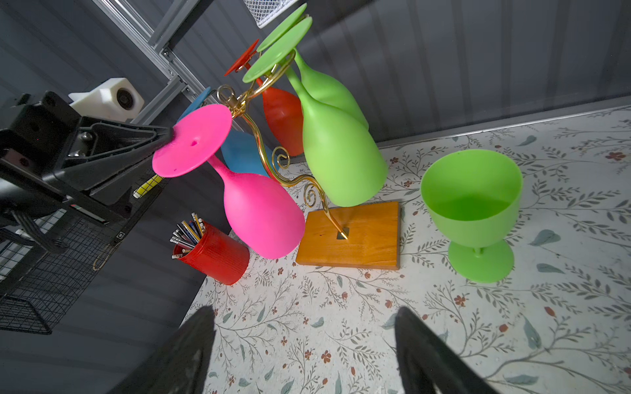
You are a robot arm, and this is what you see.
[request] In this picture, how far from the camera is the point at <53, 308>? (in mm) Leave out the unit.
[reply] 462
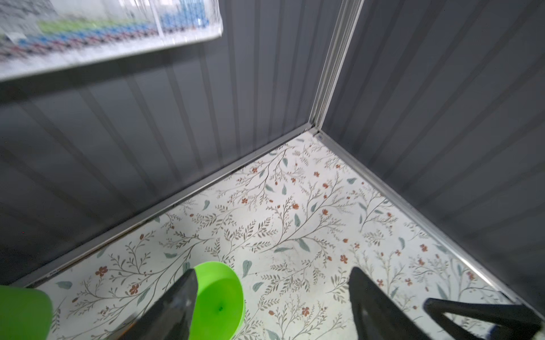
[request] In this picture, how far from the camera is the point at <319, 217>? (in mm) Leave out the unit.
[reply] 467
